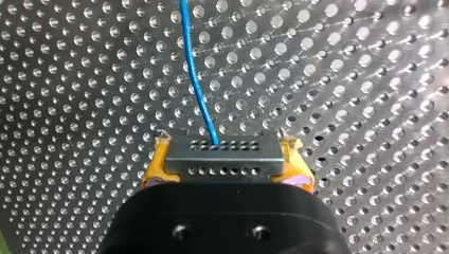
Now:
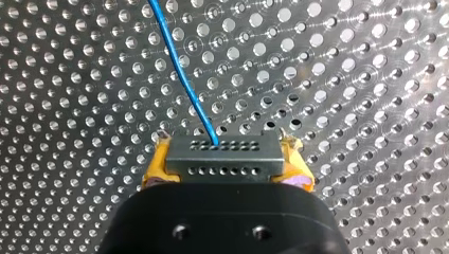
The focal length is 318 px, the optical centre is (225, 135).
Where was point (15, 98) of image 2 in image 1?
[90, 152]
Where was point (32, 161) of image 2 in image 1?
[103, 204]
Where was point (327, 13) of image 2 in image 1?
[380, 90]
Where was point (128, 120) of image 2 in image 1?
hidden
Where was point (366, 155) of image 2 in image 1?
[414, 208]
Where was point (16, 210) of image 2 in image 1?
[85, 244]
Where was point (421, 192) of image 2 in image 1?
out of view
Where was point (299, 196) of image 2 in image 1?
on the gripper
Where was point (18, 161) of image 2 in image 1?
[90, 204]
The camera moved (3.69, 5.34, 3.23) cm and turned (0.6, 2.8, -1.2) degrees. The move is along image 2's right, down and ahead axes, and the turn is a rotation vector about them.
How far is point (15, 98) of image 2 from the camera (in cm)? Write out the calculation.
Same point in image 1: (90, 152)
Lens distortion: small
With the camera's turn undone = (90, 152) rotated by (-0.6, -2.8, 1.2) degrees = (71, 153)
Shift in x = 71 - 15 = 56 px
Pixels from centre = 71 - 225 = -154 px
Depth = (focal length * move right - pixels from centre * move ahead) / shift = (318 * 3.69 - (-154) * 3.23) / 56 = (1173.42 - (-497.42)) / 56 = 1670.84 / 56 = 29.8 cm
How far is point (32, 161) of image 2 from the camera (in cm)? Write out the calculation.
Same point in image 1: (103, 204)
Lens distortion: small
With the camera's turn undone = (103, 204) rotated by (-0.6, -2.8, 1.2) degrees = (83, 206)
Shift in x = 83 - 32 = 51 px
Pixels from centre = 83 - 225 = -142 px
Depth = (focal length * move right - pixels from centre * move ahead) / shift = (318 * 3.69 - (-142) * 3.23) / 51 = (1173.42 - (-458.66)) / 51 = 1632.08 / 51 = 32.0 cm
